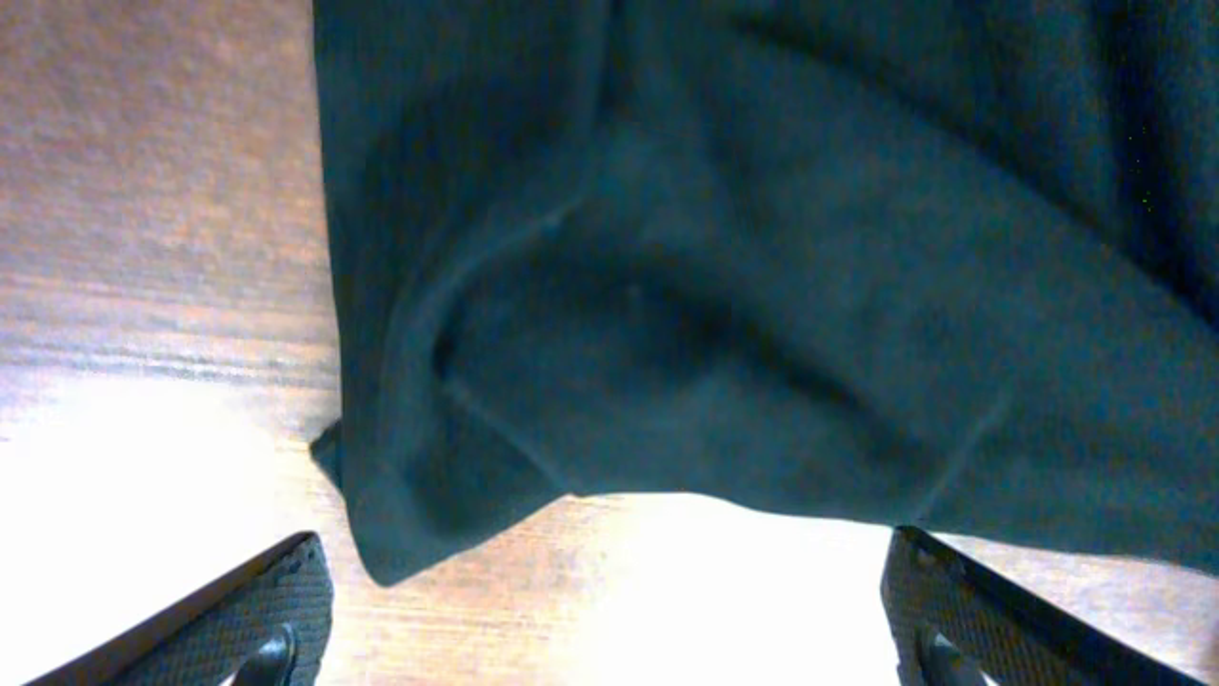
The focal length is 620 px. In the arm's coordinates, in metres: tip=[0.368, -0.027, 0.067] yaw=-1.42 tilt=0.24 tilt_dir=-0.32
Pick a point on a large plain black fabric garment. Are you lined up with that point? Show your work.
Large plain black fabric garment: at (776, 250)
Going straight down, the gripper lands at: (578, 405)
Error right in the picture ≈ 0.053 m
Error up in the picture ≈ 0.041 m
Picture right, in the arm's axes = (cos(yaw), sin(yaw)) = (cos(-1.42), sin(-1.42)) = (0.150, -0.989)
Picture up, in the arm's axes = (-sin(yaw), cos(yaw)) = (0.989, 0.150)
Move = error right · picture right + error up · picture up = 0.053 · (0.150, -0.989) + 0.041 · (0.989, 0.150) = (0.048, -0.046) m
New position = tip + move = (0.368, -0.027) + (0.048, -0.046) = (0.416, -0.073) m
Length of the move = √(0.048² + (-0.046)²) = 0.066 m
Lined up (within 0.02 m)? 0.066 ≥ 0.02, so no
